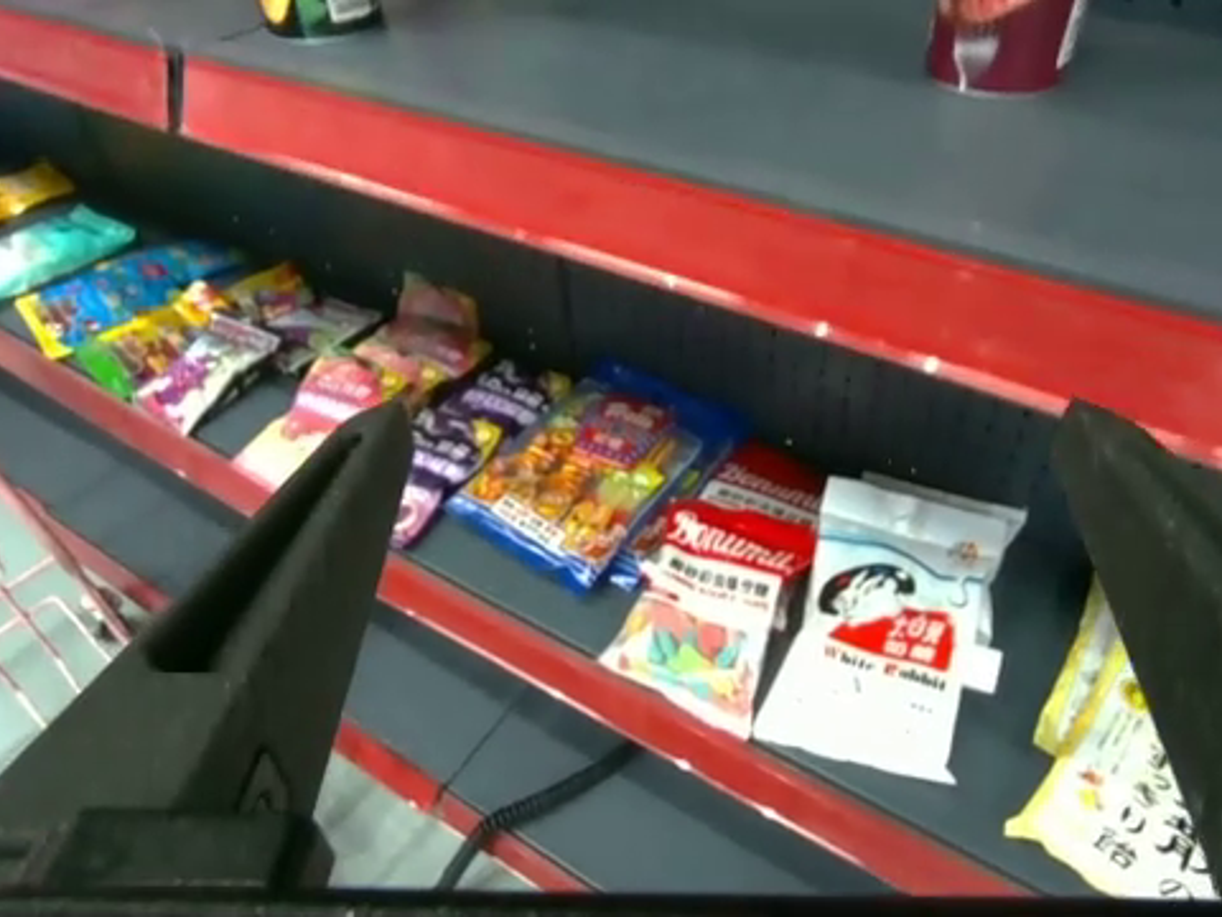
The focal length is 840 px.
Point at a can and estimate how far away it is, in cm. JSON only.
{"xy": [1004, 39], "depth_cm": 36.7}
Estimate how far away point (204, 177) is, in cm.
106.0
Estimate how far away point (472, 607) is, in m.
0.69
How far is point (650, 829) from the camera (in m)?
0.97
